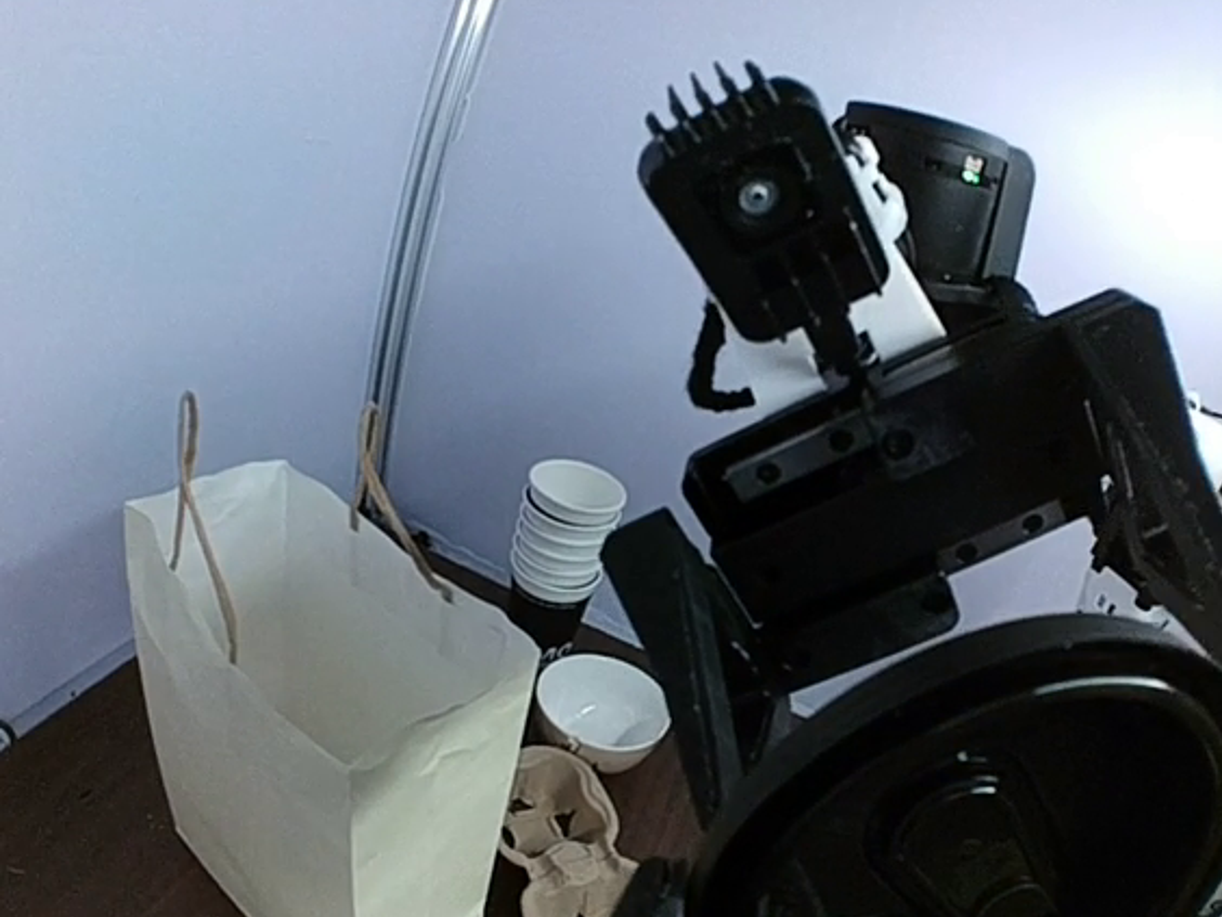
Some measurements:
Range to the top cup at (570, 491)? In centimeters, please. Looks like 63.0 centimetres.
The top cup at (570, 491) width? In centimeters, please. Around 8.7 centimetres, I'd say.
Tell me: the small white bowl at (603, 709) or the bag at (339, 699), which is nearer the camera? The bag is nearer.
